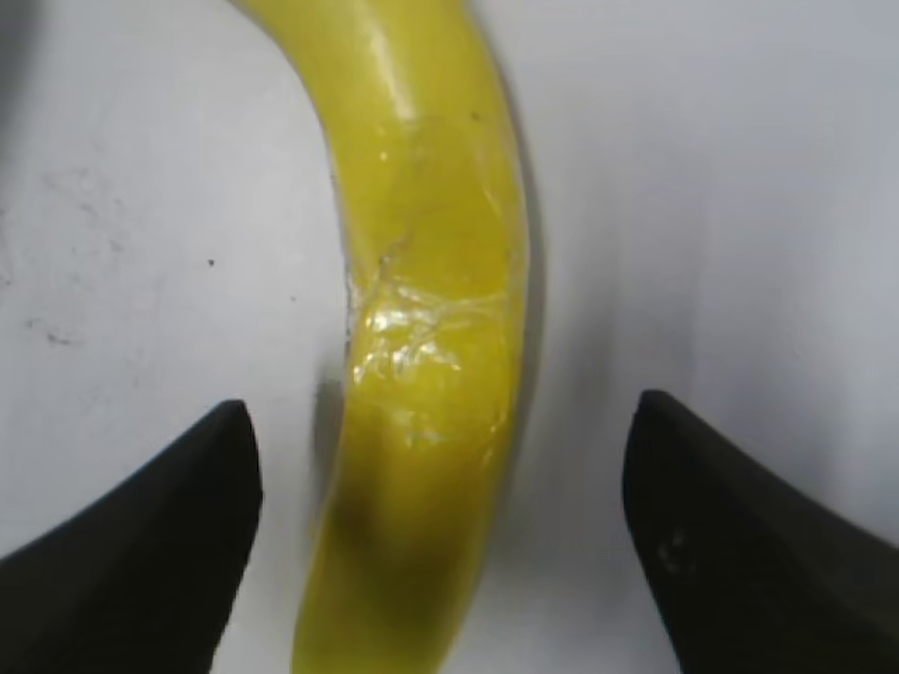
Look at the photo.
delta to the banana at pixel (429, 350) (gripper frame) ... 0.003 m to the left, then 0.021 m up, then 0.001 m forward
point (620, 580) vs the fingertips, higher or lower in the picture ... lower
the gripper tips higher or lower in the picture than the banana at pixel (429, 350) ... lower
